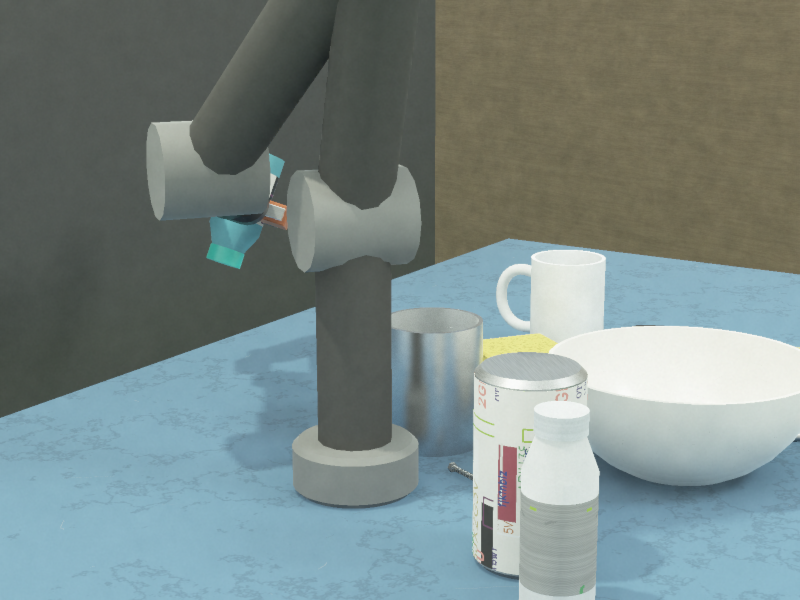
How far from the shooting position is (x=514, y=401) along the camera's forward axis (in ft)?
2.588

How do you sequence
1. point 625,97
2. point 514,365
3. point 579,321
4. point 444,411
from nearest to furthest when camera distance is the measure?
point 514,365, point 444,411, point 579,321, point 625,97

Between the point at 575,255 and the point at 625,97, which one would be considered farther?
the point at 625,97

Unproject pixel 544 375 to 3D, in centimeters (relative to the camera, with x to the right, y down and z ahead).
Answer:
(8.2, 4.3, 79.8)

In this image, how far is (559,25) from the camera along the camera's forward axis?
4.480 meters

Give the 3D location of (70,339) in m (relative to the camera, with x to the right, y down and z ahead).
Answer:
(-0.310, 0.037, 1.317)

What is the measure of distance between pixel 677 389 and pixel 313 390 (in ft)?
0.990

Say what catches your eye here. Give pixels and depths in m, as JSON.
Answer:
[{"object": "mug", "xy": [436, 377], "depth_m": 1.001}]

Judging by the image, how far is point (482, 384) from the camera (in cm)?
80.2

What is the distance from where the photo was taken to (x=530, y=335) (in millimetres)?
1208

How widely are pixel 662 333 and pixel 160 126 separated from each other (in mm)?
411

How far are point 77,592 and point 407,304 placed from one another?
69.0cm

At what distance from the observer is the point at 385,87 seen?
2.756 feet

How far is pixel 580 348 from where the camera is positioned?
1.045 m

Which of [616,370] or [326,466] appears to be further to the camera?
[616,370]

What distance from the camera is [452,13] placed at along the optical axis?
4.863 meters

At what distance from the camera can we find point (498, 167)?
480.6 cm

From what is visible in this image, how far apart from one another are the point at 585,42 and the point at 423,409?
3557 millimetres
